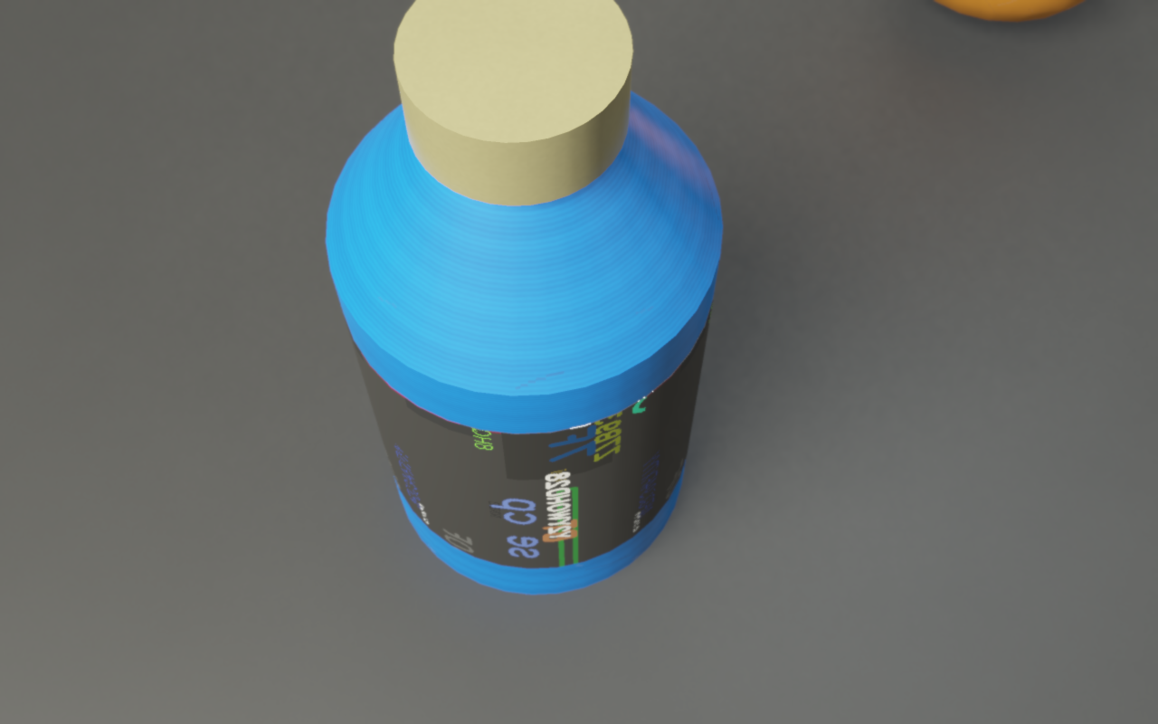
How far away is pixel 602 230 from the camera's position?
17.6cm

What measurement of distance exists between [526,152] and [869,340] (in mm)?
146

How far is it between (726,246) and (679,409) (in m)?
0.09

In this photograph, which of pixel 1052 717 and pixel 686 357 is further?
pixel 1052 717

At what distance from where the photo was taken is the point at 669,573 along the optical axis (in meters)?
0.26

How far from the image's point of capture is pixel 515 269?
0.17 metres

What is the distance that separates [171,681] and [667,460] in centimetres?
10.5

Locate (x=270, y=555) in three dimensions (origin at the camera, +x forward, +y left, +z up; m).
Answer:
(0.263, 0.062, -0.039)

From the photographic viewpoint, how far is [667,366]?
7.67 inches

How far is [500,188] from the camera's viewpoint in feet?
0.55

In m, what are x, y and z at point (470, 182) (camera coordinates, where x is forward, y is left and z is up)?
(0.167, 0.014, 0.023)

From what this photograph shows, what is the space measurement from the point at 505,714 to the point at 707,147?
141 mm

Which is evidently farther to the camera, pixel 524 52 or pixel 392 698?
pixel 392 698

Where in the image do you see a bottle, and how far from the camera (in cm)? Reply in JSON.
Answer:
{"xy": [527, 290], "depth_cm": 17.7}

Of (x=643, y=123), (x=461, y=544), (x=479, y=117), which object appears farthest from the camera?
(x=461, y=544)

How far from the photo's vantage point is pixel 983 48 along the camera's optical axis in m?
0.33

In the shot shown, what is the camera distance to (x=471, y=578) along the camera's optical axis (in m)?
0.26

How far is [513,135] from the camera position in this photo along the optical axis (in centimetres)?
15.8
